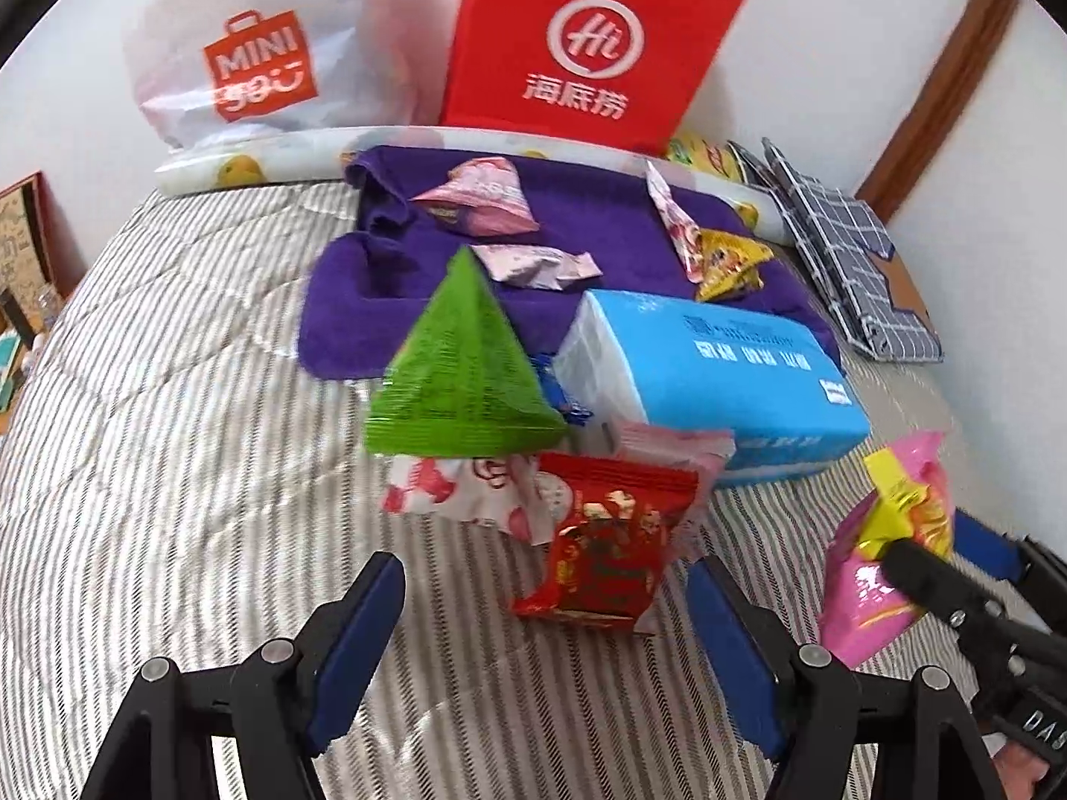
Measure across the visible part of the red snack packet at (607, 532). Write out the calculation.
True size ≈ 5.8 cm
Edge pixels: (591, 625), (620, 460)
Apparent size = √((620 - 591)² + (625 - 460)²) = 168 px
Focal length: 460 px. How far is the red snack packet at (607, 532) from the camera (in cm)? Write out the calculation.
Distance = focal length · true size / apparent size = 460 · 5.8 / 168 = 15.9 cm
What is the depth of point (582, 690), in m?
0.155
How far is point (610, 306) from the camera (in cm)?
19.7
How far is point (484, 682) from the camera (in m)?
0.148
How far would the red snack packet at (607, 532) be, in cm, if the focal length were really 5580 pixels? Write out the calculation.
Distance = focal length · true size / apparent size = 5580 · 5.8 / 168 = 192.6 cm
